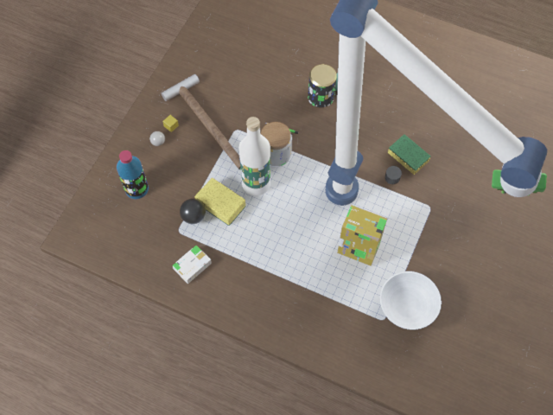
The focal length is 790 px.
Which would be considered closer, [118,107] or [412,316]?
[412,316]

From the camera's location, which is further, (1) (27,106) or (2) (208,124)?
(1) (27,106)

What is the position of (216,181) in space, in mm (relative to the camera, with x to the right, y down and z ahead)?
(-157, -69, 2054)

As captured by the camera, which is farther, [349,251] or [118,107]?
[118,107]

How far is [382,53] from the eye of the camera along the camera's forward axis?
1.46 m

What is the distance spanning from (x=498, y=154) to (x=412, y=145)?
0.67 m

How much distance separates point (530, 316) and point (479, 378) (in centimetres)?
20.9

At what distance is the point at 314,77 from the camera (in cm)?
211.3

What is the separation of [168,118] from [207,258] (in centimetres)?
42.8

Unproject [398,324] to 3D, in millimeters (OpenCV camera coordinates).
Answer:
(294, 281, 1887)

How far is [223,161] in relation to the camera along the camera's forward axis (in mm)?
2125

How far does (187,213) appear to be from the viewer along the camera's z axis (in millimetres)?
1990

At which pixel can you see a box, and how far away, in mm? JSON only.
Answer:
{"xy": [192, 264], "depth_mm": 1966}

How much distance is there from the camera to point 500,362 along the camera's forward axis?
1881 mm

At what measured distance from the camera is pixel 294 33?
2316 millimetres

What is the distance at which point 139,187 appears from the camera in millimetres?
2026

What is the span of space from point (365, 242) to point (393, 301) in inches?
7.00

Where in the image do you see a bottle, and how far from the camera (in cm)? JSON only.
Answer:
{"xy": [255, 160], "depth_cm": 191.1}

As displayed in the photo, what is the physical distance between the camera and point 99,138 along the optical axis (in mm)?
3115
